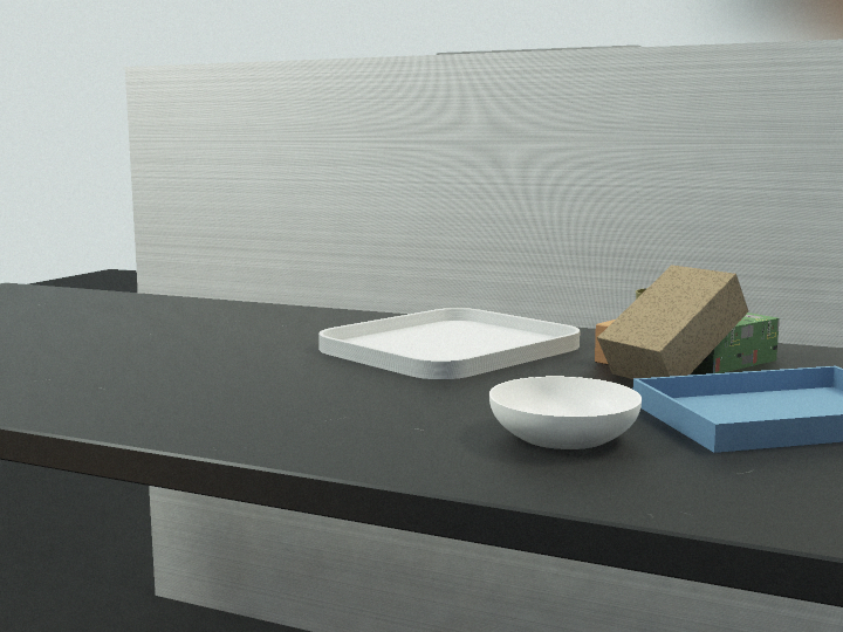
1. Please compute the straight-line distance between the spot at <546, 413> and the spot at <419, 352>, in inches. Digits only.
10.6
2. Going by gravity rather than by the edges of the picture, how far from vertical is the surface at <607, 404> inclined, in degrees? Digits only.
35
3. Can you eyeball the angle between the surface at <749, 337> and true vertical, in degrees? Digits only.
0
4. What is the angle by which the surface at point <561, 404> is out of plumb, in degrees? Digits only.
44
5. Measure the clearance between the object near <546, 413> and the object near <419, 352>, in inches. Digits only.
5.5
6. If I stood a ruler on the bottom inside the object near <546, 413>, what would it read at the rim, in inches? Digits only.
1.2
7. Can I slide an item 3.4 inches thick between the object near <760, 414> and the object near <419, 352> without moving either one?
yep
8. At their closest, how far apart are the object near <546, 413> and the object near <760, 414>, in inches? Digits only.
1.4
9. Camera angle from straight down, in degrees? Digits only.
79
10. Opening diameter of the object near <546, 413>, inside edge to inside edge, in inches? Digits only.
4.7
